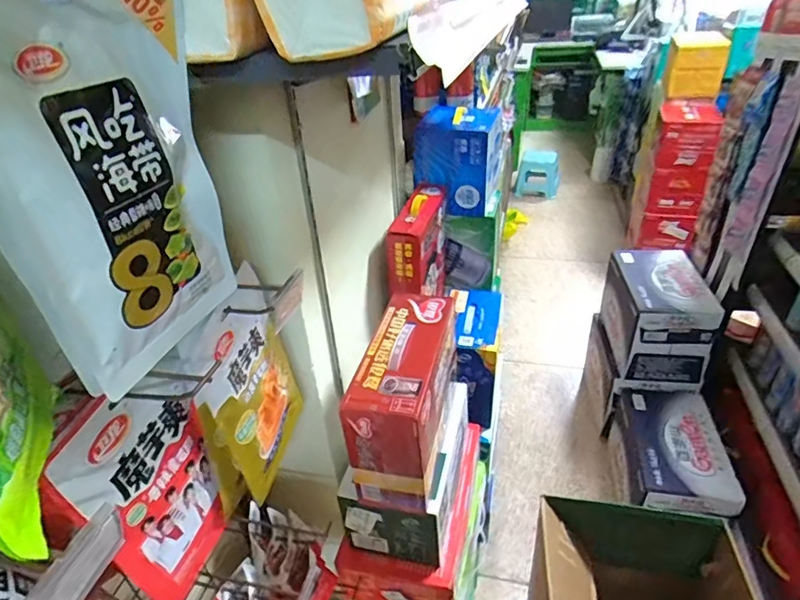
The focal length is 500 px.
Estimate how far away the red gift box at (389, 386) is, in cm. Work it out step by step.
Edges: (419, 295), (375, 472)
Physical size ≈ 28.2 cm
Apparent size = sqrt((419 - 375)^2 + (472 - 295)^2) = 182 px
Distance from the camera = focal length * physical size / apparent size = 500 * 28.2 / 182 = 77.5 cm
